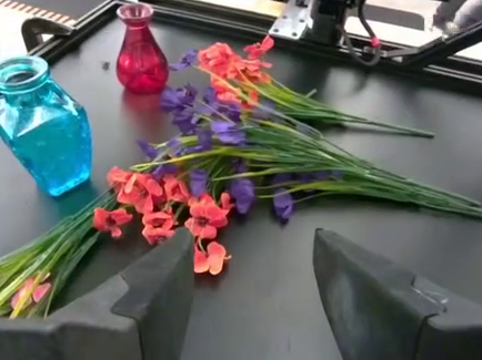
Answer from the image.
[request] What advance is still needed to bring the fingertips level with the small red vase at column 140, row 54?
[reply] Around 38.3 cm to go.
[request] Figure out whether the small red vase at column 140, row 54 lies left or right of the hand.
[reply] That's left.
